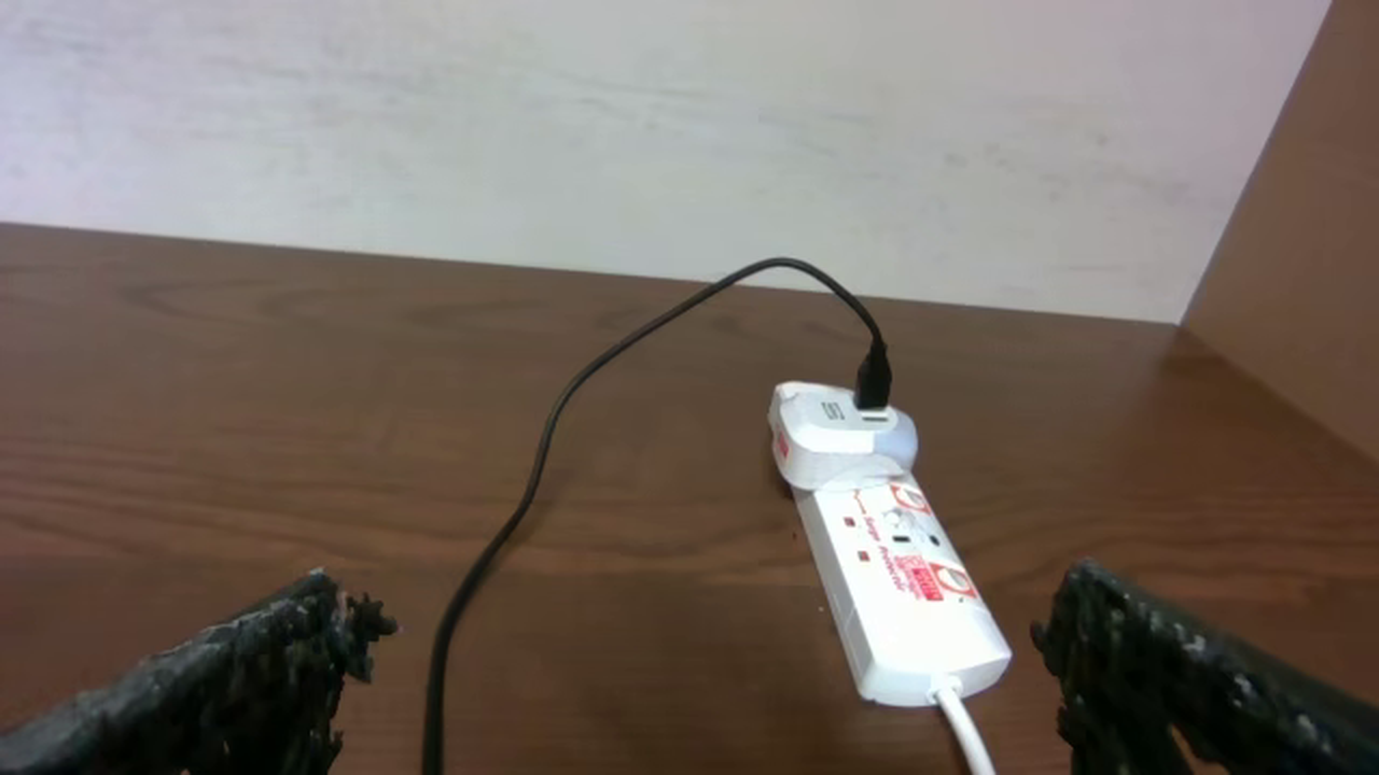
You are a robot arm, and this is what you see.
Operator: To pick up the socket strip, how wide is it across?
[a] 0.064 m
[b] 0.032 m
Robot: a
